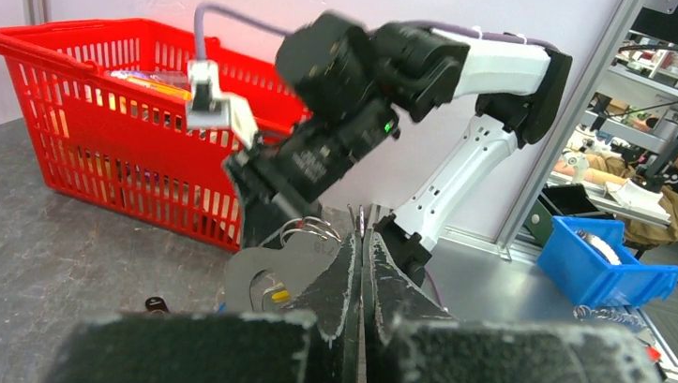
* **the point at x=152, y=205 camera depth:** 63.8 cm
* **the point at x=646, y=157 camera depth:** 119.3 cm
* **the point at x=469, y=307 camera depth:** 67.0 cm
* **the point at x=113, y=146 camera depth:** 58.9 cm
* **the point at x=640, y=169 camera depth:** 122.9 cm
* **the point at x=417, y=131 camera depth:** 79.8 cm
